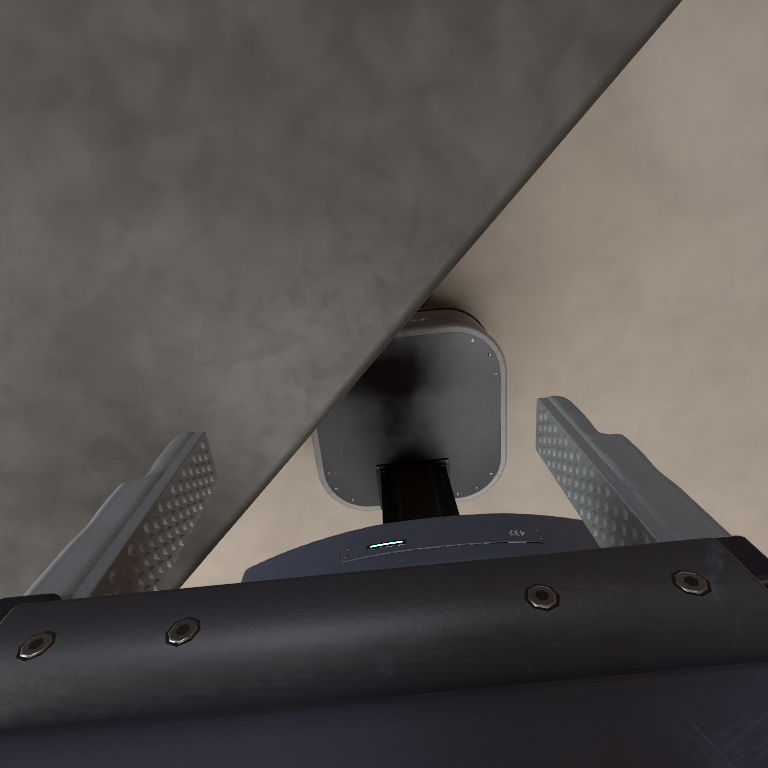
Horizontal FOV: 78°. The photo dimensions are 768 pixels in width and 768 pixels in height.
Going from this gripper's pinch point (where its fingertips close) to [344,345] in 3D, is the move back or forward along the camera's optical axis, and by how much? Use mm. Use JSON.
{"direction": "forward", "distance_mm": 281}

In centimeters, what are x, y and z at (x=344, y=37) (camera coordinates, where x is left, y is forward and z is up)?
(3.0, 35.6, 26.0)

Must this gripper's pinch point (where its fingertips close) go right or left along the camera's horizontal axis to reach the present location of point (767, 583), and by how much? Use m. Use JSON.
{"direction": "right", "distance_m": 0.068}

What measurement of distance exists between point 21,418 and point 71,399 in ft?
0.183

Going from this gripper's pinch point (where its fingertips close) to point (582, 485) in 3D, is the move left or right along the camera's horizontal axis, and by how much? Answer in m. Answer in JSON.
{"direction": "right", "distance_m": 0.056}

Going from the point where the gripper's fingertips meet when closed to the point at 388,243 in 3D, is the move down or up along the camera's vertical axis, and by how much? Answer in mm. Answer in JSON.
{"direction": "up", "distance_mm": 141}

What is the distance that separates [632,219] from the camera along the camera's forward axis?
1.227m

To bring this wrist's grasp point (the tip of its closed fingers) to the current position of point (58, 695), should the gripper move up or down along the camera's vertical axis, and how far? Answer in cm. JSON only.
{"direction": "down", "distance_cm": 2.0}

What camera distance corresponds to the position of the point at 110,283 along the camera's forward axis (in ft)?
1.367

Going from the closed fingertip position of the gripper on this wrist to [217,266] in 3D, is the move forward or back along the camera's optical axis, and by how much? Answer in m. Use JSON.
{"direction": "forward", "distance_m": 0.251}

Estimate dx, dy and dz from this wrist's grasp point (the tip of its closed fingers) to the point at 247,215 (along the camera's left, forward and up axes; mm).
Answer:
(111, 237, 161)

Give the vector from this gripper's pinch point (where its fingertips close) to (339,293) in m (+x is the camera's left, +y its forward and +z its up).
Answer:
(0.036, 0.263, 0.100)

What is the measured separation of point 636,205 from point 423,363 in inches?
27.65

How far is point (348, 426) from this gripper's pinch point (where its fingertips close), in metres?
0.985

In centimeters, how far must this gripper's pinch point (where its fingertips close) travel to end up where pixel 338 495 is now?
108.7

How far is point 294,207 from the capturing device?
398 mm

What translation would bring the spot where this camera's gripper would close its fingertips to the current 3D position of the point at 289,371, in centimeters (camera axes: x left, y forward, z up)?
(8.6, 28.9, 3.1)

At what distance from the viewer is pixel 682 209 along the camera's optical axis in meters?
1.222

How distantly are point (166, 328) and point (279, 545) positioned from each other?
4.235 ft

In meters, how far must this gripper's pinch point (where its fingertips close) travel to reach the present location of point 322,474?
1.057
